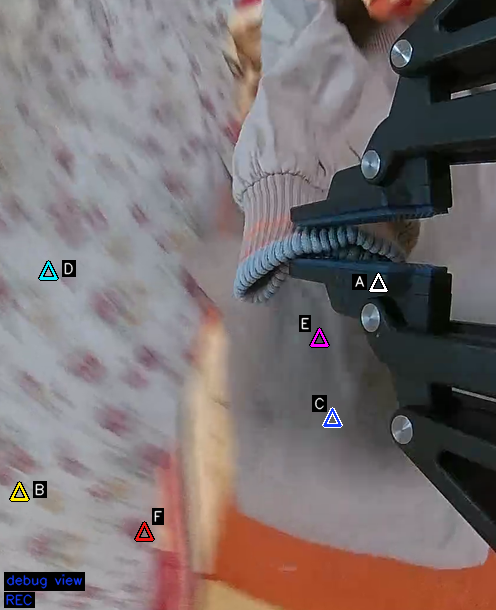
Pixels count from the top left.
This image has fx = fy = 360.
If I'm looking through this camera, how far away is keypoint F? 0.289 m
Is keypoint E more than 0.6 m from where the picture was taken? no
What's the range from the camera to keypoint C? 0.220 m
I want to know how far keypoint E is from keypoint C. 0.055 m
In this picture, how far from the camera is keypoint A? 0.086 m
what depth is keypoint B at 0.257 m
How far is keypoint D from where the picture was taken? 0.314 m
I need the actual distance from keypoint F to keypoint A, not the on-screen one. 0.327 m
